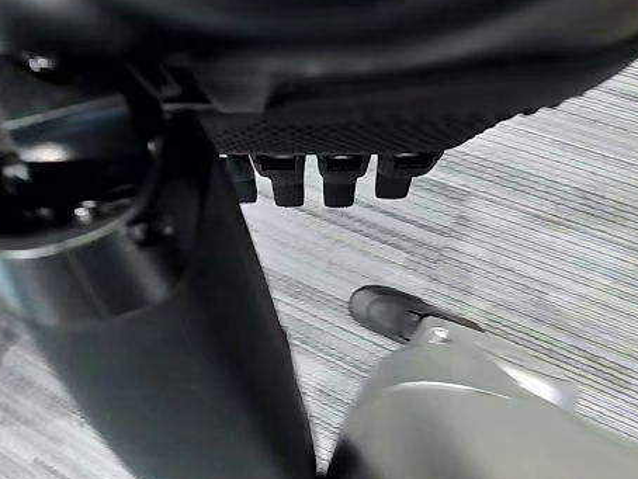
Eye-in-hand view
how far is it pixel (14, 412) to pixel (502, 104)
(Unit: m) 1.007 m
Looking at this photo, is pixel (14, 412) or pixel (354, 218) farther from where the picture was taken? pixel (14, 412)
depth of pixel (523, 188)
(Unit: m) 0.566 m
